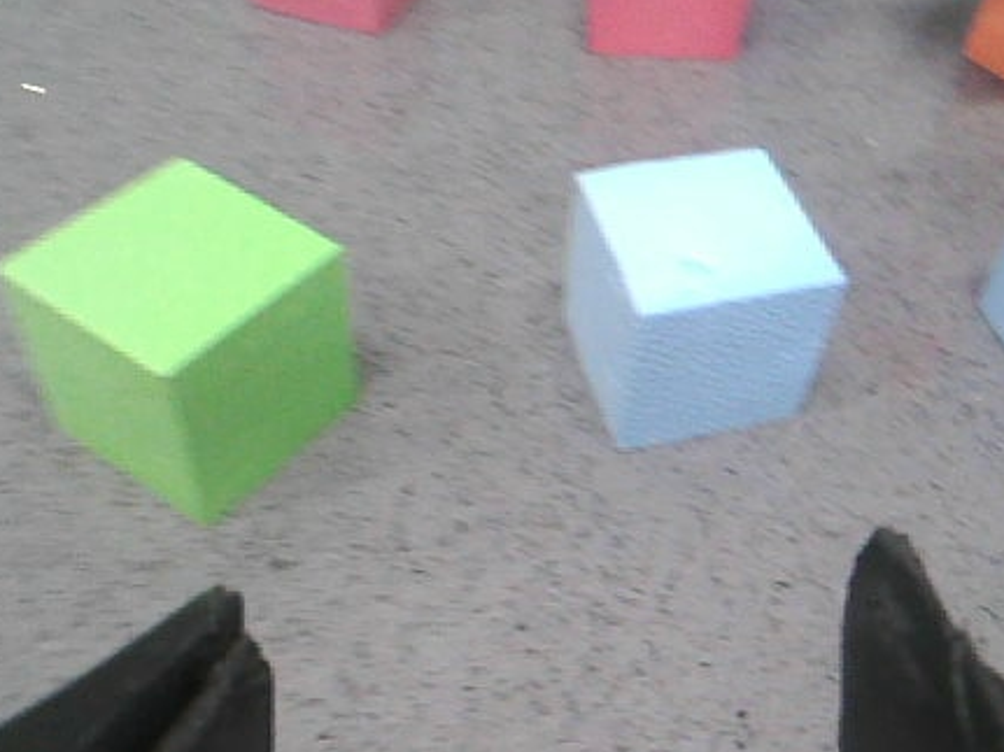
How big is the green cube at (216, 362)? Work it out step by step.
Actual size: about 8.4 cm
Endpoints: (113, 193), (279, 466)
Size in pixels = sqrt((279 - 113)^2 + (466 - 193)^2) = 320 px
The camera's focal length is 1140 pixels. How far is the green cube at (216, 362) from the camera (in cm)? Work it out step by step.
Distance = focal length * actual size / size in pixels = 1140 * 8.4 / 320 = 29.9 cm
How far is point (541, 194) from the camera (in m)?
0.416
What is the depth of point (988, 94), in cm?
48.1
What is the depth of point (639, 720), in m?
0.285
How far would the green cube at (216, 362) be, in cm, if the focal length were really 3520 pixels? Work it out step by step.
Distance = focal length * actual size / size in pixels = 3520 * 8.4 / 320 = 92.4 cm
